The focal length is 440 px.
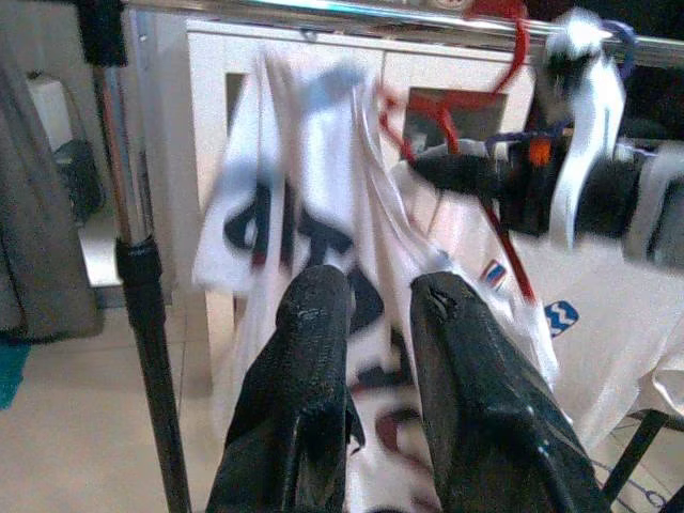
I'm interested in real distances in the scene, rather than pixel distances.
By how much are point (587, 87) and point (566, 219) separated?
6.9 cm

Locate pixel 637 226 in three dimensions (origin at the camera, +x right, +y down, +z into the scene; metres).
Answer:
(0.148, -0.016, 0.215)

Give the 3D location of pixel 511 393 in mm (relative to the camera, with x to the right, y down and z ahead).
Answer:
(23, 19, 61)

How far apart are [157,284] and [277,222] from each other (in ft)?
0.375

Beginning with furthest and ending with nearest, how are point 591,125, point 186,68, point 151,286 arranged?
1. point 186,68
2. point 151,286
3. point 591,125

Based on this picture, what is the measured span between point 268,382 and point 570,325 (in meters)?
0.510

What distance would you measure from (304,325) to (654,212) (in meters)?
0.211

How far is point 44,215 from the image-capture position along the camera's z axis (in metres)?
0.947

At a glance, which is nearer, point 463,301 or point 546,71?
point 463,301

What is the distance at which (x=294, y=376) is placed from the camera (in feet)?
0.209

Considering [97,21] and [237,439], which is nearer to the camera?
[237,439]

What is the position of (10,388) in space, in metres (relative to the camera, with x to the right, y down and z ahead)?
(-0.740, 0.287, 0.941)

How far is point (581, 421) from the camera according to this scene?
20.26 inches

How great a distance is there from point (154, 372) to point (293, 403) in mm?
384

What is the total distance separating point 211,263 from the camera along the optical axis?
418 millimetres

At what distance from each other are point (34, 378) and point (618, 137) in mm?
1174

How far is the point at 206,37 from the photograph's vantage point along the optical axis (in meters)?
0.730

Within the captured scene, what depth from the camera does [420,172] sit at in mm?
279

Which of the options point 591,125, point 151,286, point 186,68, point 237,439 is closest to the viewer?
point 237,439

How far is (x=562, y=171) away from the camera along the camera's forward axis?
22.5 cm

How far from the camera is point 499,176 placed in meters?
0.250

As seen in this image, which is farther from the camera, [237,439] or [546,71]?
[546,71]

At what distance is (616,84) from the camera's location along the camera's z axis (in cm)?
22.5
